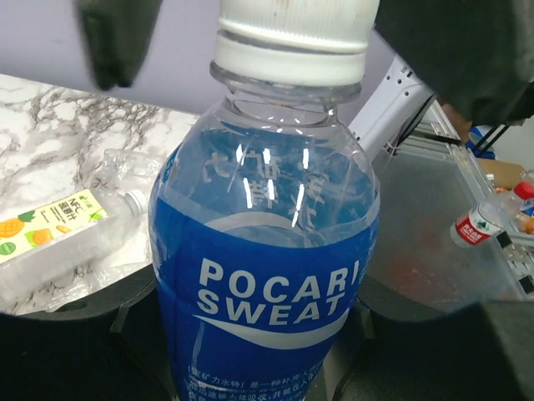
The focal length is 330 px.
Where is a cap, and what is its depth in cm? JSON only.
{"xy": [292, 42], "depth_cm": 6.2}
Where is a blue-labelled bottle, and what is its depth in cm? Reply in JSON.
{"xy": [265, 200], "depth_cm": 6.4}
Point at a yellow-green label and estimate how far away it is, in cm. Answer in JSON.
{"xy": [27, 231], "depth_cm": 39.0}
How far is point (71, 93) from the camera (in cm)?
67.3
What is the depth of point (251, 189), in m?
0.07
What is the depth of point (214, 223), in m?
0.06
